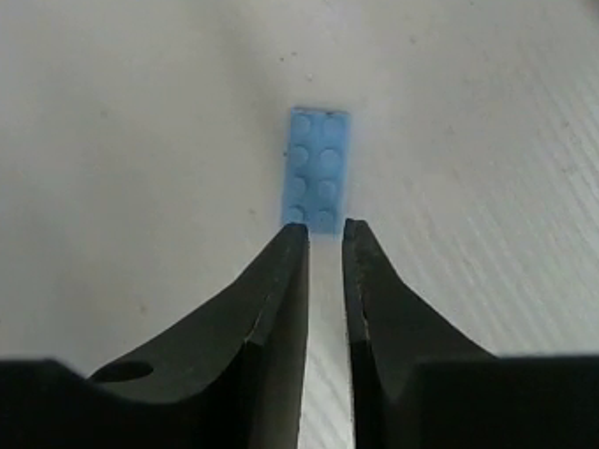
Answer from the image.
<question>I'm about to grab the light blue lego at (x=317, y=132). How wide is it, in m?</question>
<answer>Best guess: 0.015m.</answer>
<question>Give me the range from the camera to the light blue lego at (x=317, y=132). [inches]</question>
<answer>Estimated at 7.0in.</answer>
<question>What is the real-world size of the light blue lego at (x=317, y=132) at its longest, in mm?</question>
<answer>It's about 31mm long.</answer>
